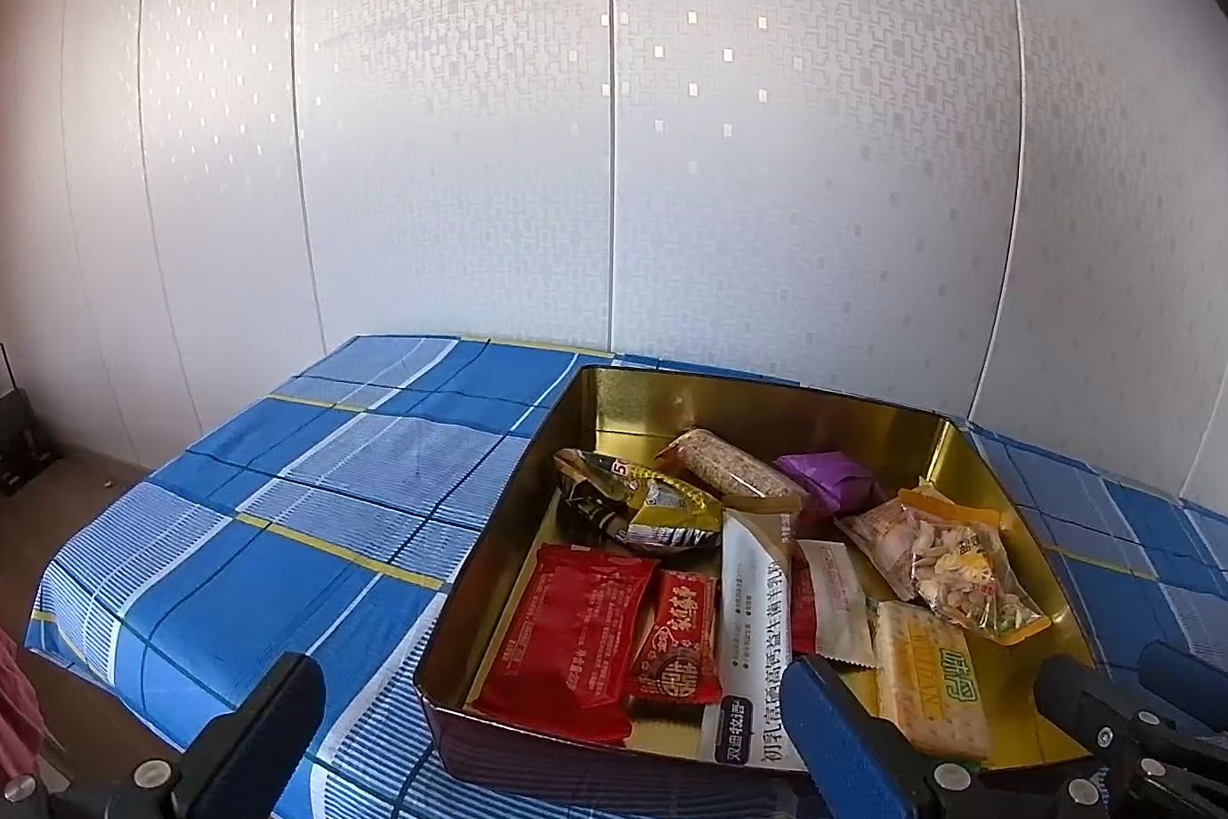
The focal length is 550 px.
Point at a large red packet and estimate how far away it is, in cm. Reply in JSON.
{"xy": [574, 639], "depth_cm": 22.8}
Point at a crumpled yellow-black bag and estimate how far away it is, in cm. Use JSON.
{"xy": [644, 498], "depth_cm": 28.7}
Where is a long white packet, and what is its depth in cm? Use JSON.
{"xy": [750, 632], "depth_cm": 22.8}
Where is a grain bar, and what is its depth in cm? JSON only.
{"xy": [723, 471], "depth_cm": 33.4}
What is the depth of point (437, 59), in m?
0.459
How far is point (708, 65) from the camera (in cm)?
38.4
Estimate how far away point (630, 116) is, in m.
0.439
